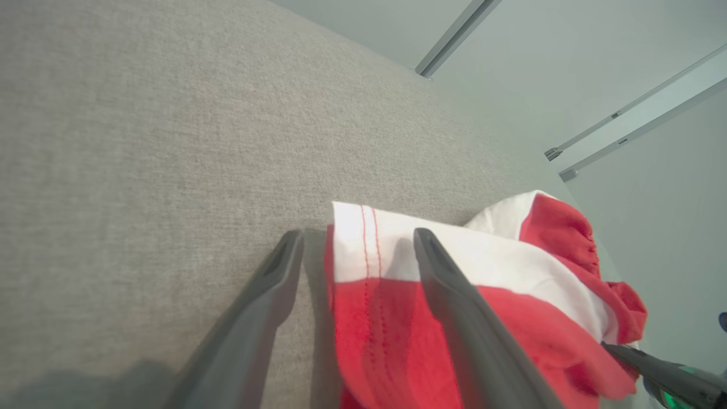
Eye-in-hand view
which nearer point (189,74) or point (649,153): point (189,74)
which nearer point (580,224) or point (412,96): point (580,224)
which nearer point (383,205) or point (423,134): point (383,205)
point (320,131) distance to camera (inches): 6
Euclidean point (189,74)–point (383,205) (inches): 5
